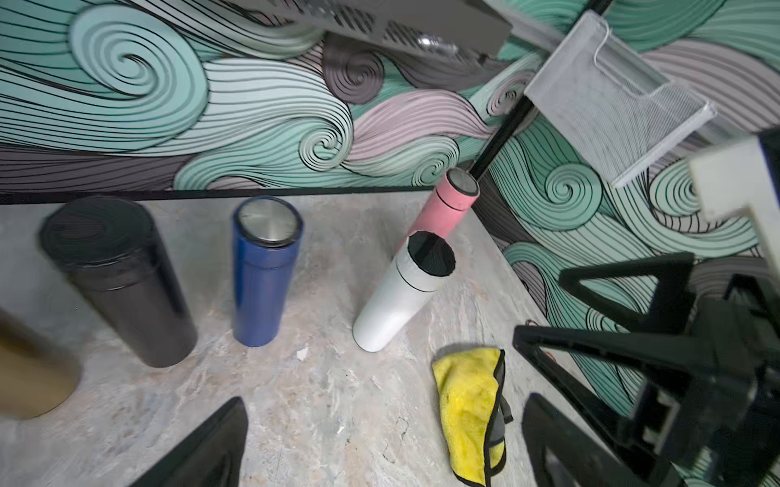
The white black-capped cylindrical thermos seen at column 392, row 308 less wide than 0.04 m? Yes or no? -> No
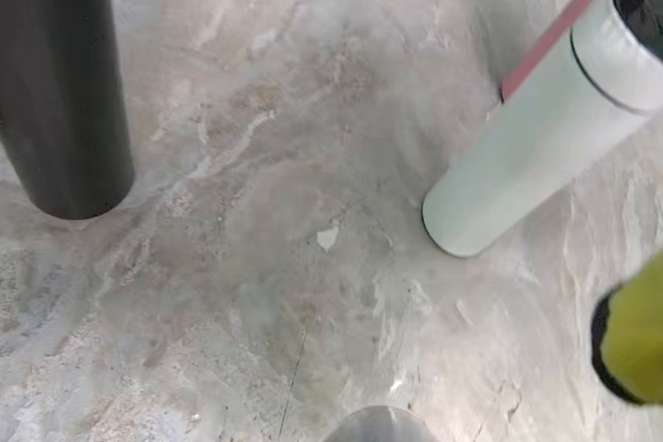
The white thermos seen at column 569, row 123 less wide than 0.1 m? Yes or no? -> Yes
